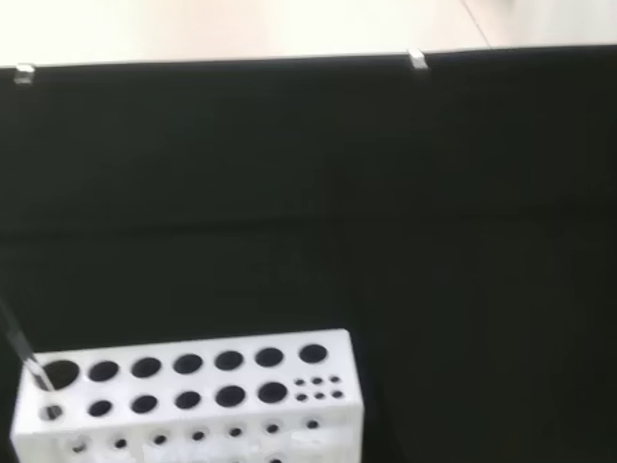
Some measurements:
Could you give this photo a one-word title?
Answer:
Rack
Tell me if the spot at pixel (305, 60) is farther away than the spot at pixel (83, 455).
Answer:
yes
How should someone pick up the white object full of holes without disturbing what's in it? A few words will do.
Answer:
Keep it level and lift gently
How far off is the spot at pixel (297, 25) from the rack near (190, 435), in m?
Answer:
around 2.395 m
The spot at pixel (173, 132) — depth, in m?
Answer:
around 0.964 m
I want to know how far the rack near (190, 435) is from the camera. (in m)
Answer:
around 0.576 m
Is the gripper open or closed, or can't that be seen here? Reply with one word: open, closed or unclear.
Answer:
Unclear
